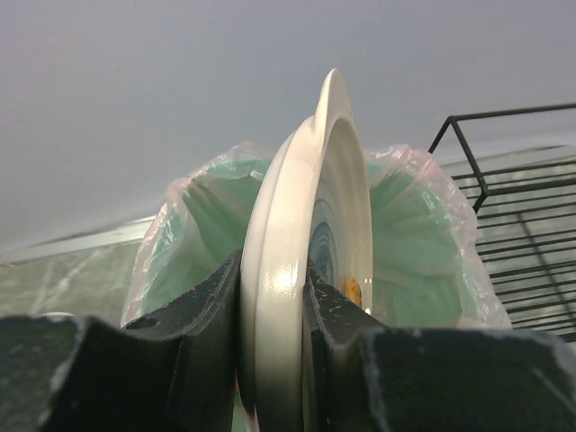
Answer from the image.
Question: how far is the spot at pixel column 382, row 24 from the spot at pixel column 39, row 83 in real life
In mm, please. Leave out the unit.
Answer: 327

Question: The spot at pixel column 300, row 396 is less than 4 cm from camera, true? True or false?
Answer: false

